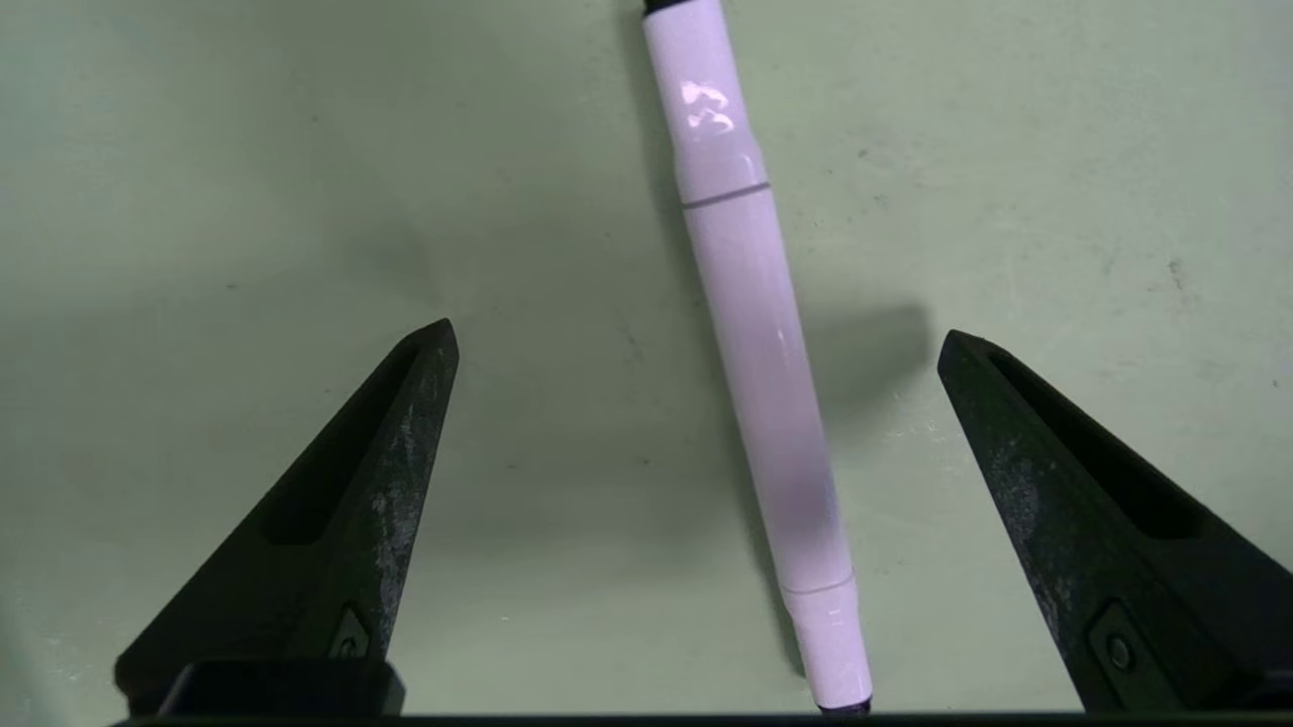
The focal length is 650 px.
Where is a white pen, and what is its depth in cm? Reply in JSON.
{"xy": [763, 375], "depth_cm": 11.9}
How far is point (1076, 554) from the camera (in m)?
0.081
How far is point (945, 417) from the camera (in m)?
0.137
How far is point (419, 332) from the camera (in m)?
0.113
